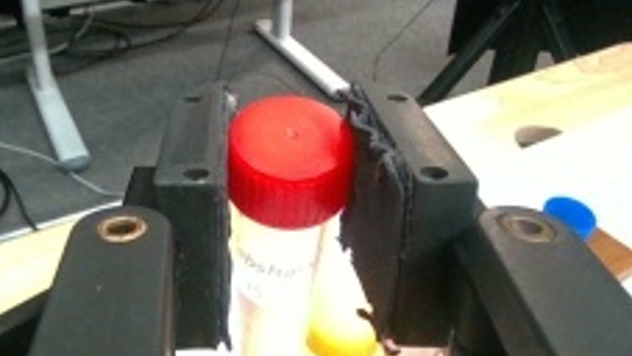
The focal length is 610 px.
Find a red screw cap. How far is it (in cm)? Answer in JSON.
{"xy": [290, 140], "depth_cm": 8.8}
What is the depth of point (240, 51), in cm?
192.9
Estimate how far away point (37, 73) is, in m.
1.616
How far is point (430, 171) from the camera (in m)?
0.072
